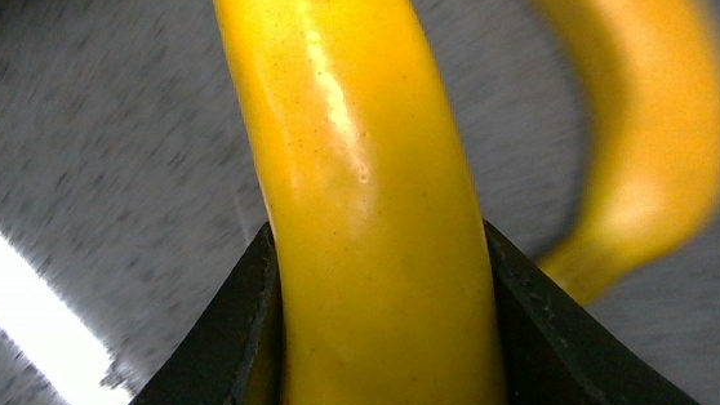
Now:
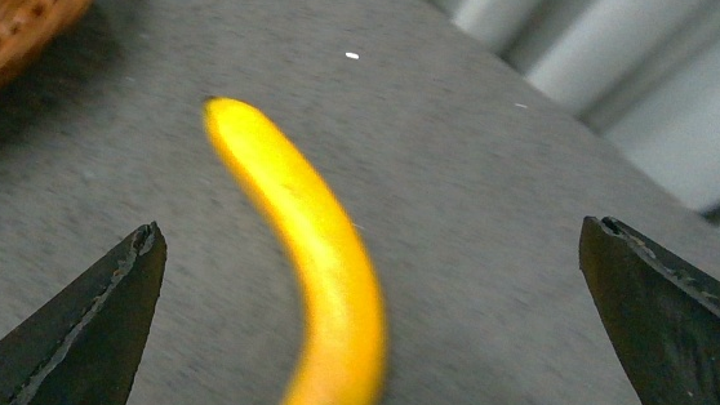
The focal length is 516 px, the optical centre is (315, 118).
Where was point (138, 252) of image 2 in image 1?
on the gripper
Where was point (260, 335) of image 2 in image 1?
[527, 110]
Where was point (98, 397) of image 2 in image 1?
on the gripper
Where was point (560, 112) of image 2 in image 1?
out of view
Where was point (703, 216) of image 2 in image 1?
out of view
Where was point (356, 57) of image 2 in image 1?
out of view
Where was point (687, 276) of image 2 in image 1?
on the gripper
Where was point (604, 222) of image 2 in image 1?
on the gripper
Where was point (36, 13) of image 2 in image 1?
out of view
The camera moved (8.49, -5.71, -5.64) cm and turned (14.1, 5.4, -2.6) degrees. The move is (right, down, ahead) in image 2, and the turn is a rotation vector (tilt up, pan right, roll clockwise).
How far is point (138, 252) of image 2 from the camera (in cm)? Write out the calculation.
Match in image 1: it moves with the camera, so can't triangulate
Estimated depth ≈ 8.9 cm
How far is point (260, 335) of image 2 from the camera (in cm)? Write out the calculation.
Match in image 1: (527, 110)
Lens distortion: small
With the camera's turn undone = (527, 110) rotated by (-14.1, -5.4, 2.6) degrees = (474, 246)
Disparity in x = 474 - 260 = 214 px
Pixels from centre = 474 - 315 = 159 px
Depth = (focal length * move right - pixels from centre * move ahead) / disparity = (516 * 8.49 - 159 * (-5.64)) / 214 = (4380.84 - (-896.76)) / 214 = 5277.6 / 214 = 24.7 cm
